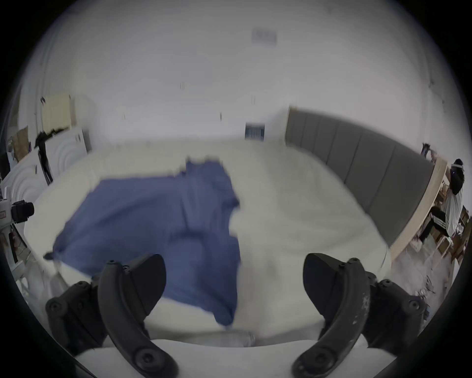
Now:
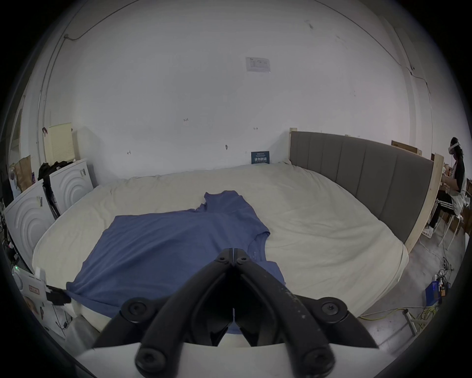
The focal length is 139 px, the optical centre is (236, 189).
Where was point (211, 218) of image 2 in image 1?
[186, 184]
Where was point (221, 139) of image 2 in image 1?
[216, 109]
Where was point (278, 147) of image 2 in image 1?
[275, 122]
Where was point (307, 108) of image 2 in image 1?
[311, 89]
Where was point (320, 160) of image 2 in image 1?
[314, 141]
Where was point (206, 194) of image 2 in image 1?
[188, 162]
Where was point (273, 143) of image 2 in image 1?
[271, 117]
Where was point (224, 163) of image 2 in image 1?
[216, 134]
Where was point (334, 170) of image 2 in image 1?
[326, 153]
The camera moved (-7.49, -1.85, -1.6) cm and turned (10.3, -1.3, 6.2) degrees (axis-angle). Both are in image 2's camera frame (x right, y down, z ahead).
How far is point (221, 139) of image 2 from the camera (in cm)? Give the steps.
Match in image 1: (216, 109)
Lens distortion: too large to triangulate
Depth ≈ 117.1 cm
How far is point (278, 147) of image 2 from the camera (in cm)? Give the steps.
Match in image 1: (275, 122)
Lens distortion: too large to triangulate
Depth ≈ 125.7 cm
